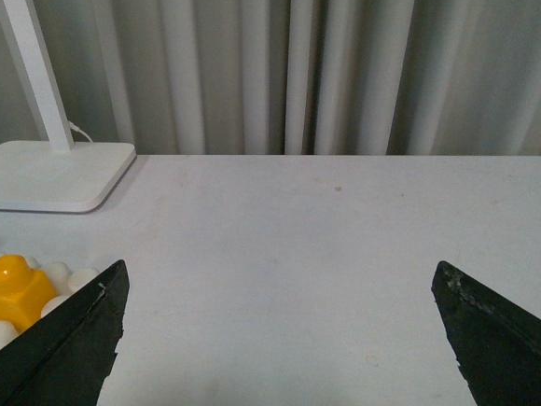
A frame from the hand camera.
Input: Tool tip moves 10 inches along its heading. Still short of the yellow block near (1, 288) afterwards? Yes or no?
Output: No.
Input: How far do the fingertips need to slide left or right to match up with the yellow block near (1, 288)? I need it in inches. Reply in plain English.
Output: Around 6.8 inches left.
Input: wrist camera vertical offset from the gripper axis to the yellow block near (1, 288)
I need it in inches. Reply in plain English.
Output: I'd say 4.6 inches down.
